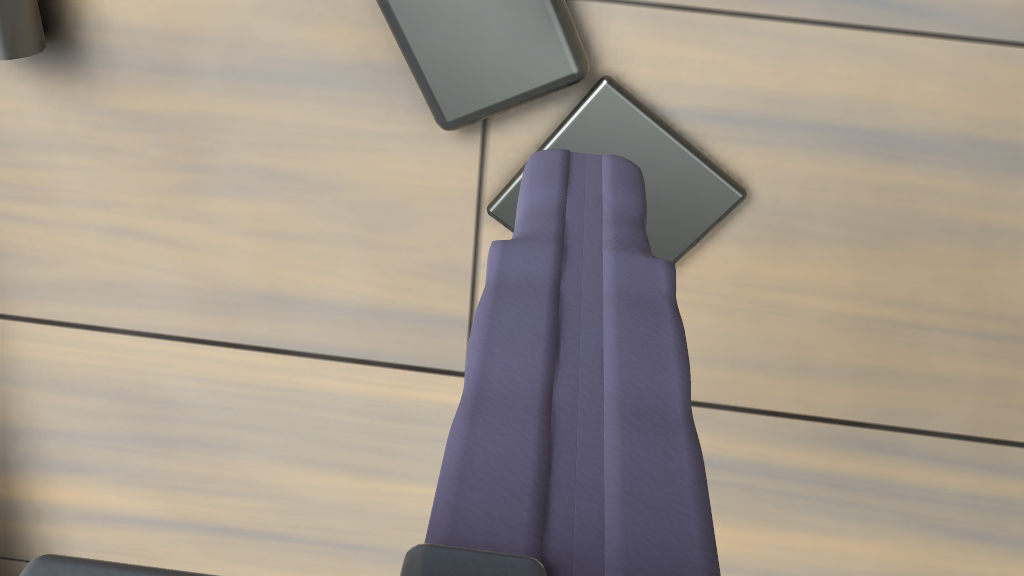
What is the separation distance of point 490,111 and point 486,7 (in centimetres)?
3.1

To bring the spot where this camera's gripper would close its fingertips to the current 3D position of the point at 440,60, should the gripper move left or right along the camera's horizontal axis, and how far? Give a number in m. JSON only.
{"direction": "left", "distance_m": 0.034}

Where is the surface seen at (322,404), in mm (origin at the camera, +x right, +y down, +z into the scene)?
(-73, 45, 341)

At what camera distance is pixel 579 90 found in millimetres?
266

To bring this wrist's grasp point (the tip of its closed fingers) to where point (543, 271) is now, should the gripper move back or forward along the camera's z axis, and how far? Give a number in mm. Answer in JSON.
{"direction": "back", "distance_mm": 44}

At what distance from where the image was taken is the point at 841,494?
339 mm

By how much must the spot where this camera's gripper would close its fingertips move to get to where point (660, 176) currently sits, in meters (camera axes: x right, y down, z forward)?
(0.033, -0.017, 0.106)

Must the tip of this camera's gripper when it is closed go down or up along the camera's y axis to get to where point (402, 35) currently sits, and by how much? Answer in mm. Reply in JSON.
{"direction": "up", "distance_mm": 54}

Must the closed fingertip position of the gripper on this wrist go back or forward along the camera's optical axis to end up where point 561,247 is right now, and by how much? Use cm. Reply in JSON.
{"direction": "back", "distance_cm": 3.8}

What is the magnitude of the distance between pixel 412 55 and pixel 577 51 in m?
0.048

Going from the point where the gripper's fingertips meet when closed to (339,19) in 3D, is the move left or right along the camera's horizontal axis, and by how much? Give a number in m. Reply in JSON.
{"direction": "left", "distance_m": 0.064}

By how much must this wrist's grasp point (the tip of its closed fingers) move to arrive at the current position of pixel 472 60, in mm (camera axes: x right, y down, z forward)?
(-24, -48, 87)

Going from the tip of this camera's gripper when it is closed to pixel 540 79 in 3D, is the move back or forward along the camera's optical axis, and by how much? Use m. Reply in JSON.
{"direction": "forward", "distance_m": 0.088}

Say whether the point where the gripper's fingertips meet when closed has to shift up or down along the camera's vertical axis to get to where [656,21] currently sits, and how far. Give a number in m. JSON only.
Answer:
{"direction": "up", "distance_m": 0.059}

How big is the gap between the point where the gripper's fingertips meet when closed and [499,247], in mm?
43

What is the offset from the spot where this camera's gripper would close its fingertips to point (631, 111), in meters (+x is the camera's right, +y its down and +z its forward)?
(0.023, -0.035, 0.096)

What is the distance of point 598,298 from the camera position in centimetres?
12.0

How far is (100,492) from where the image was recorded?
379mm

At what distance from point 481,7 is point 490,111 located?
0.100 feet

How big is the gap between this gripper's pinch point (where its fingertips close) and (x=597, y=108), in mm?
104
